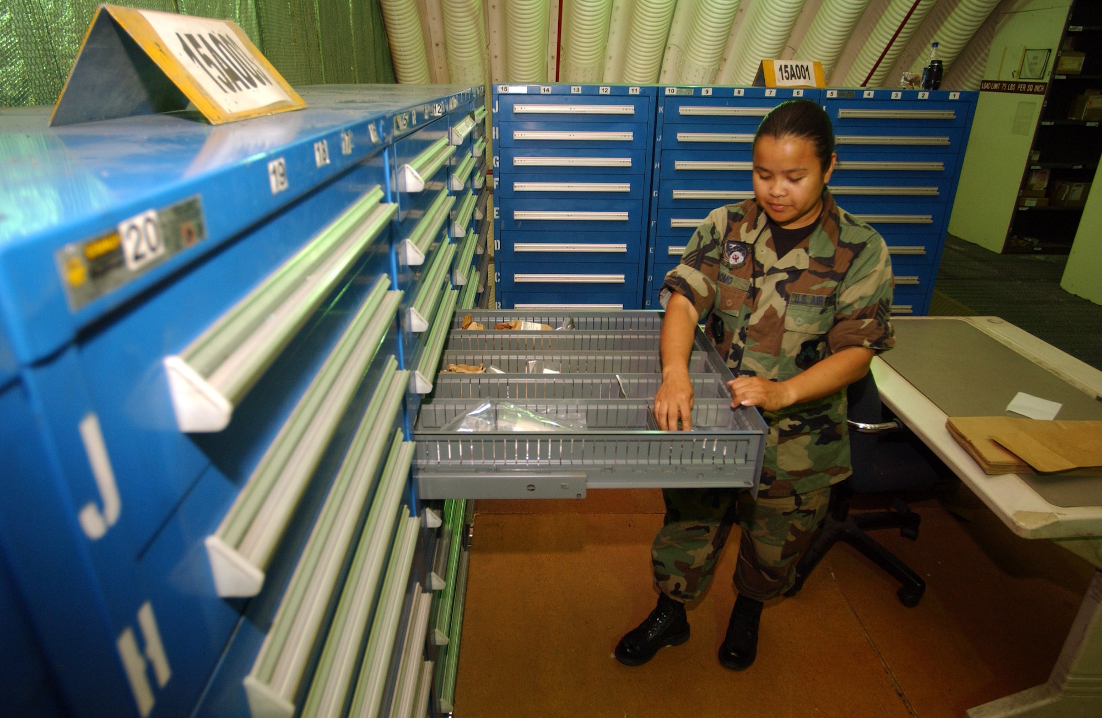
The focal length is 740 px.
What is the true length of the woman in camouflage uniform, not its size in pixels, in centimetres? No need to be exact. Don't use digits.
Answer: one hundred forty-seven centimetres
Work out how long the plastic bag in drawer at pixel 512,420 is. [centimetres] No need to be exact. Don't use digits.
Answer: thirty-one centimetres
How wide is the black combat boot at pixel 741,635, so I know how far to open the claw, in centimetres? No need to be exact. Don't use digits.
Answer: nine centimetres
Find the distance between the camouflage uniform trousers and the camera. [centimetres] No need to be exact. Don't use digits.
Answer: two hundred thirteen centimetres
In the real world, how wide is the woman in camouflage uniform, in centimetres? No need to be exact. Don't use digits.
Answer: fifty-two centimetres
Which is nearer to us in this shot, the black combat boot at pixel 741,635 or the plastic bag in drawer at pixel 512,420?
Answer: the plastic bag in drawer
